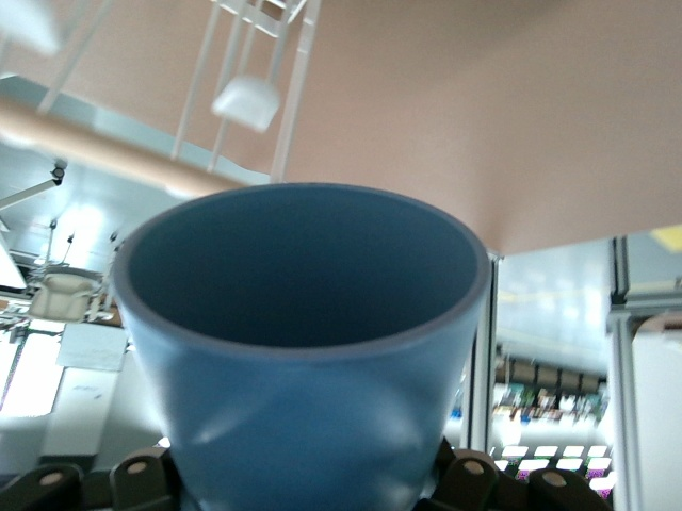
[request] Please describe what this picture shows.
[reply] A blue cup is seen up close between dark gripper parts, with a pale rod, white bars and a blurred, brightly lit indoor space behind it.
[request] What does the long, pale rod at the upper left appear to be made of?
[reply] Possibly wood
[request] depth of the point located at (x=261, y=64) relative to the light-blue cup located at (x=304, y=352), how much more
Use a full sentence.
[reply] The front-to-back separation from the light-blue cup located at (x=304, y=352) back to the point located at (x=261, y=64) is 26.1 cm.
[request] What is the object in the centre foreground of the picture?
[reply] A blue cup
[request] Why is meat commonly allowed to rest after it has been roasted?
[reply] Resting helps the meat retain its juices when it is carved.
